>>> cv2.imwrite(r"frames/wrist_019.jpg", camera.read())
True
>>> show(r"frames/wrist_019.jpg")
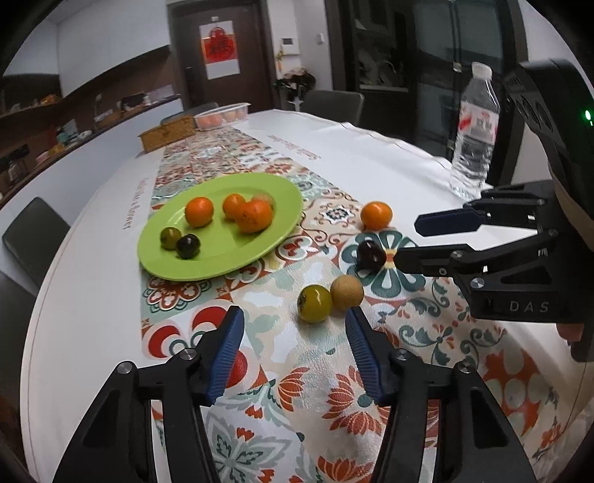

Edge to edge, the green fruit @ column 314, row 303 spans 1.0 in.
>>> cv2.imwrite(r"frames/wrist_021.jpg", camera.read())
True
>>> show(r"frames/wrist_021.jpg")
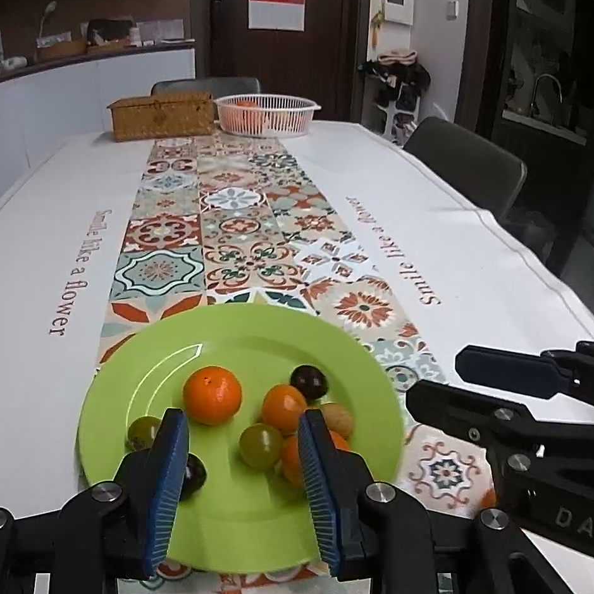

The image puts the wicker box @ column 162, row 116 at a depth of 32.7 in.
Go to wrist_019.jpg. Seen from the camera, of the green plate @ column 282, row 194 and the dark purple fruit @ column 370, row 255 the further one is the green plate.
